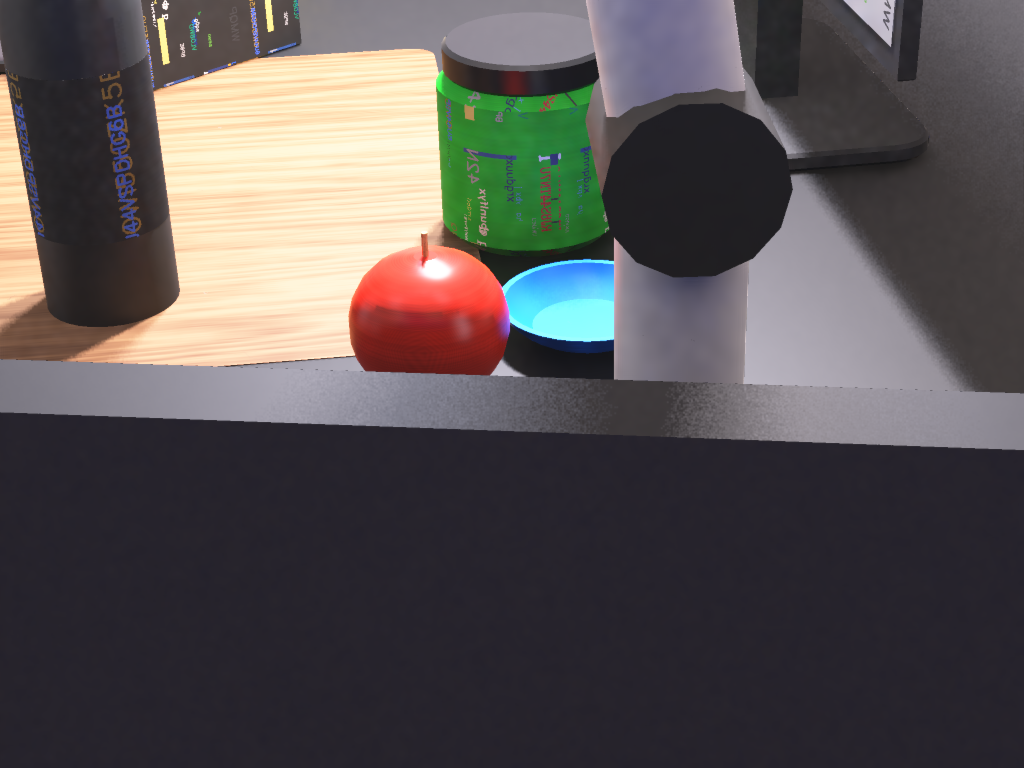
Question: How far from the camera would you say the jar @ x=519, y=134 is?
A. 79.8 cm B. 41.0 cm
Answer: A

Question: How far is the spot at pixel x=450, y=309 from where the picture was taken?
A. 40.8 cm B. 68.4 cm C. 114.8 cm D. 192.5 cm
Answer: B

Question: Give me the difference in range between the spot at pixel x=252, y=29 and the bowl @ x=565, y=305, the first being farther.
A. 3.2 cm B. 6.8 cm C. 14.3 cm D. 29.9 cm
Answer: D

